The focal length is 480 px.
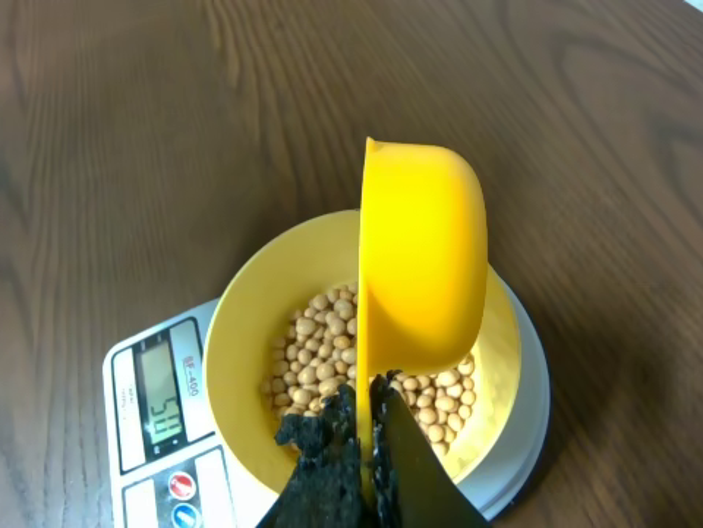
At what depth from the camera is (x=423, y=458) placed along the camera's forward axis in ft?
0.226

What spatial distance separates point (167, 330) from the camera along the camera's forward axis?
0.872 ft

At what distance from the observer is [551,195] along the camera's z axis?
0.972 feet

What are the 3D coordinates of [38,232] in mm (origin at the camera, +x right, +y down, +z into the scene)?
(-230, -23, 346)

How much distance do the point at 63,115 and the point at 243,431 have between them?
0.368 meters

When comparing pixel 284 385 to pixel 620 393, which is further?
pixel 620 393

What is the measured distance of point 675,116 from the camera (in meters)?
0.313

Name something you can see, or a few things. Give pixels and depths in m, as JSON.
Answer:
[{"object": "yellow scoop", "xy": [426, 250], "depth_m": 0.103}]

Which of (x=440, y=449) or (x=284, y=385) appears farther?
(x=284, y=385)

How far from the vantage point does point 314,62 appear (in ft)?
1.302

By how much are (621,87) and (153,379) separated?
0.360 metres

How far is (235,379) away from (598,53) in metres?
0.349

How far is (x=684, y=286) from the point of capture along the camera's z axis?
0.836ft

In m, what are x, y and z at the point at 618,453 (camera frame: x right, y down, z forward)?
(0.124, 0.088, 0.220)

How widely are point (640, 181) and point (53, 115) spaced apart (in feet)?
1.524

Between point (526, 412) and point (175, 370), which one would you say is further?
point (175, 370)

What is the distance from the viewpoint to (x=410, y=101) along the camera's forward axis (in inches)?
14.02

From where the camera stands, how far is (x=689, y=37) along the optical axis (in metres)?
0.347
